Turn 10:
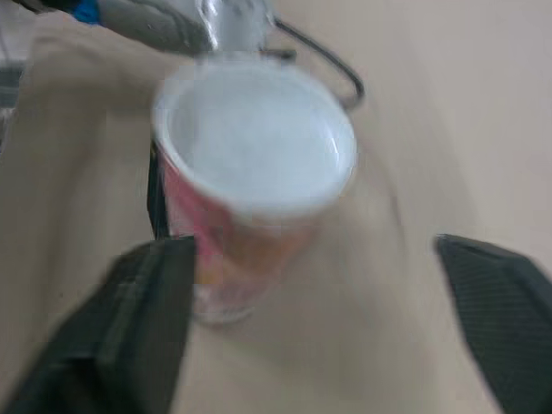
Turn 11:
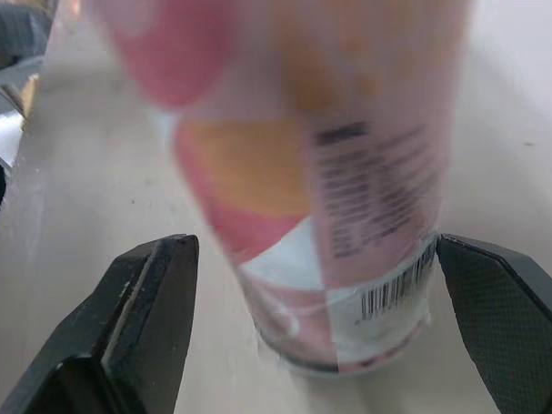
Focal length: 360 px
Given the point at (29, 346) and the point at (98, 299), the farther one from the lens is the point at (29, 346).
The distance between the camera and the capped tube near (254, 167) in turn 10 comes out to 118 mm.
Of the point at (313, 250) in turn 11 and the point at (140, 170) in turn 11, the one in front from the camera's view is the point at (313, 250) in turn 11.
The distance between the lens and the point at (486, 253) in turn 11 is 77 mm.
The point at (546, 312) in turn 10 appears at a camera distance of 62 mm.
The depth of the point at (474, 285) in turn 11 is 79 mm.
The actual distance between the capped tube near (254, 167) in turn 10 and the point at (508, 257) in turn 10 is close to 75 mm.
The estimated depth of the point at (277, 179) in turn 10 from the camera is 117 mm.
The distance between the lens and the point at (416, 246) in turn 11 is 81 mm.
